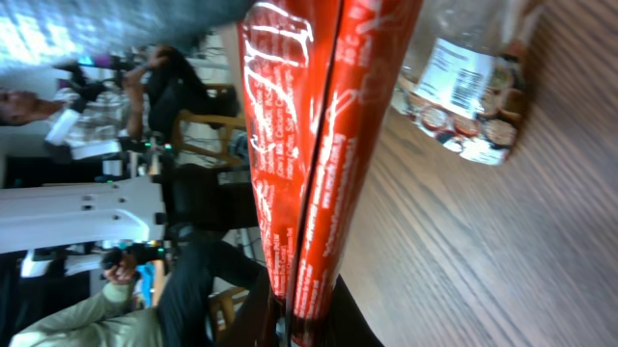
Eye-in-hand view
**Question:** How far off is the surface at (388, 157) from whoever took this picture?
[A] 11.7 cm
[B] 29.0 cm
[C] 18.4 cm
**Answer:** B

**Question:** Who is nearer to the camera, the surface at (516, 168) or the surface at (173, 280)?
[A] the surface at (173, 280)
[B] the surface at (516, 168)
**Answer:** B

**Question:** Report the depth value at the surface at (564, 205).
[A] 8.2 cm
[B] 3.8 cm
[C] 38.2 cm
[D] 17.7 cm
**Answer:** D

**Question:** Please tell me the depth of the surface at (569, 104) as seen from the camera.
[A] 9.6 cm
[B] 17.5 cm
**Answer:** B

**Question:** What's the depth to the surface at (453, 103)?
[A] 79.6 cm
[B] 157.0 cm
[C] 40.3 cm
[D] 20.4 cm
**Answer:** D

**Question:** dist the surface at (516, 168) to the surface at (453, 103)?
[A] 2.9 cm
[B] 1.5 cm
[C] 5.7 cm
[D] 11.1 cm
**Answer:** C

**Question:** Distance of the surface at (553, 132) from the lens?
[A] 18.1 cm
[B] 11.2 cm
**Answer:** A

